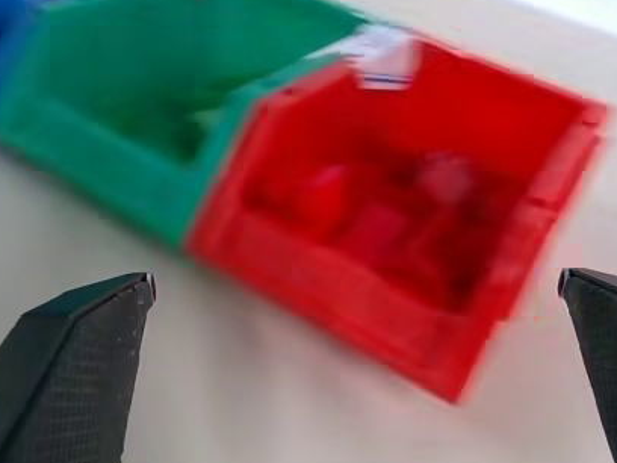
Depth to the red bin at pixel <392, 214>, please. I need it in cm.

Around 25.9 centimetres.

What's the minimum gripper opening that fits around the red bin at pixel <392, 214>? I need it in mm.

114 millimetres, roughly.

